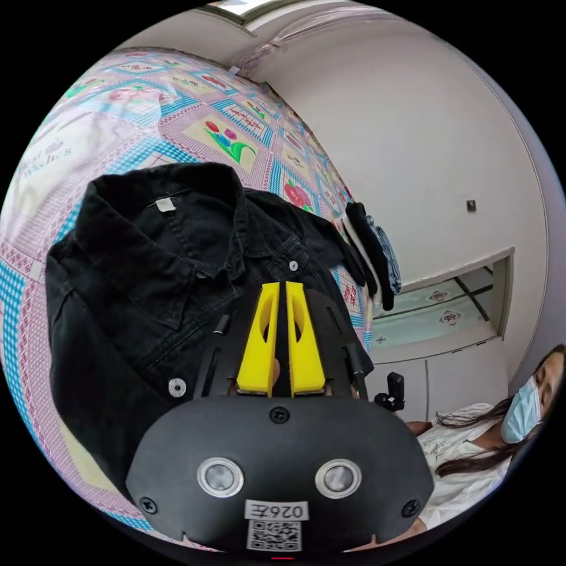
viewer distance to pixel (305,184): 52.0 cm
far object pixel (371,201) vs pixel (356,280): Pixel (371,201)
nearest pick (pixel (424,246), pixel (148,260)): Pixel (148,260)
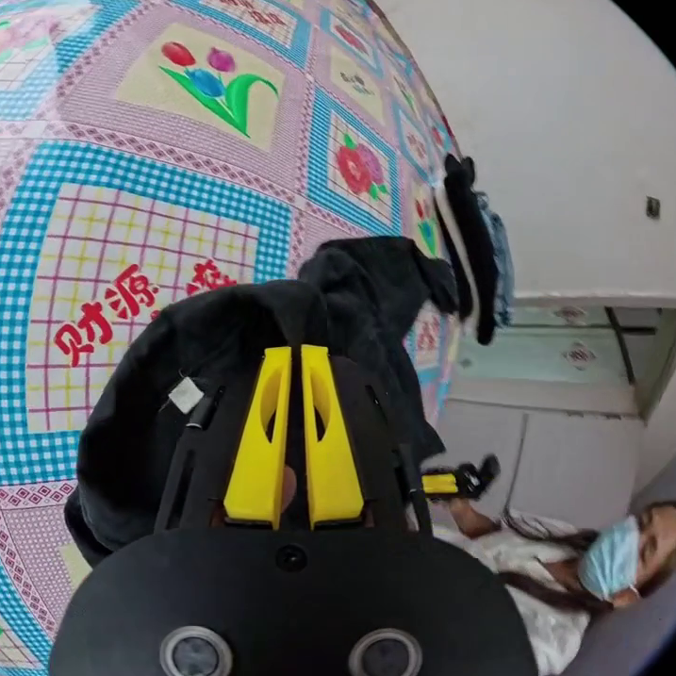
viewer distance to pixel (191,290): 17.5 cm
far object pixel (513,208) vs pixel (67,359): Pixel (513,208)
nearest pick (pixel (115,342), pixel (346,152)): Pixel (115,342)
